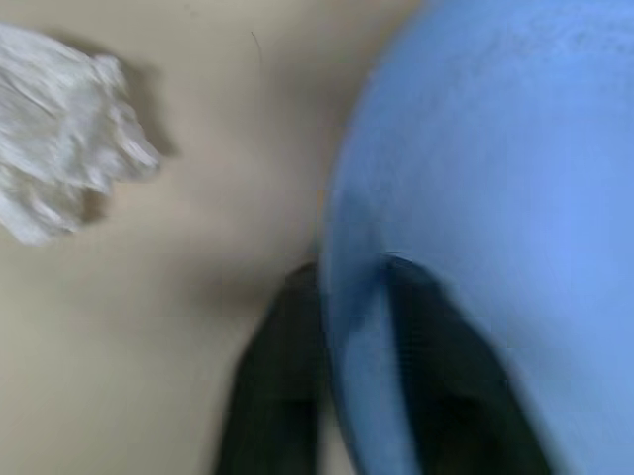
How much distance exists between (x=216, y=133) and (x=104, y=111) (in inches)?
1.13

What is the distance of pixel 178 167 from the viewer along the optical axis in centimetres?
10.7

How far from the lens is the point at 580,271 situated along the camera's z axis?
0.392 ft

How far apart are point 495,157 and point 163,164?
0.10 meters

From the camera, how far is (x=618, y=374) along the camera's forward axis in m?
0.12

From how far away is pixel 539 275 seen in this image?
117 mm

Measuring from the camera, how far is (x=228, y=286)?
0.351 ft

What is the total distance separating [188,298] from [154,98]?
57mm

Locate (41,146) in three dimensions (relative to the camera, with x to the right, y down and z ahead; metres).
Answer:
(-0.067, -0.023, 0.096)

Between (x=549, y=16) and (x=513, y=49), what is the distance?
0.01 metres

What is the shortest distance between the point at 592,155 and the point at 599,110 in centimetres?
1.6

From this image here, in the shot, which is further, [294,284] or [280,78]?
[280,78]

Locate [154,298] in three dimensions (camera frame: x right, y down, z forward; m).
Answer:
(-0.043, 0.016, 0.105)

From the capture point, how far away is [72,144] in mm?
96

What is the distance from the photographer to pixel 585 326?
0.390 feet

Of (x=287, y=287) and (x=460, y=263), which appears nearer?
(x=287, y=287)

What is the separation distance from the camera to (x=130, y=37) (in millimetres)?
110

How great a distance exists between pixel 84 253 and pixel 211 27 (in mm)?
75

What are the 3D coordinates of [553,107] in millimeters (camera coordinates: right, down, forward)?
(77, -42, 123)

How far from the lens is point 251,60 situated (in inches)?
4.63

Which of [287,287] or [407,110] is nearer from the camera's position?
[287,287]
